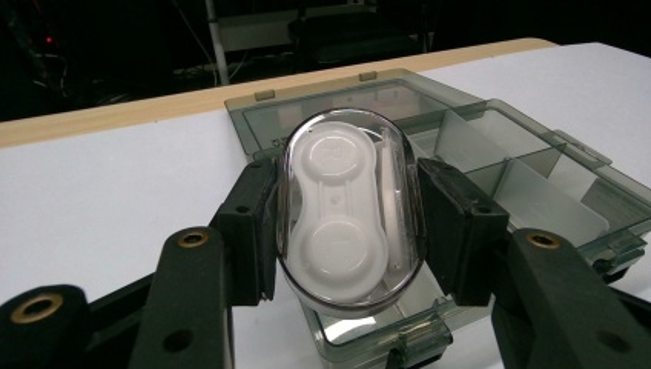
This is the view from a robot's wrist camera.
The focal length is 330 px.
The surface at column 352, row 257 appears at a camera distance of 81mm.
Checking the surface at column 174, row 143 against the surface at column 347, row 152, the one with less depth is the surface at column 347, row 152.
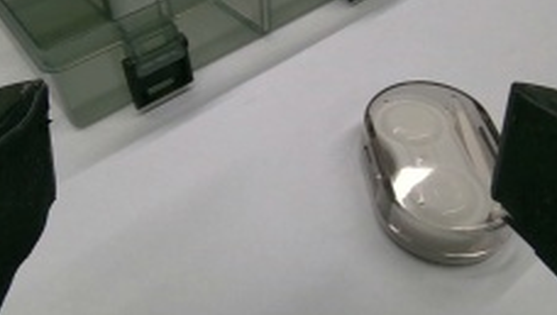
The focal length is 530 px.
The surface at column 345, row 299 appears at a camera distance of 156mm.
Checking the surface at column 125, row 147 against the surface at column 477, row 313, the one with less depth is the surface at column 477, row 313.
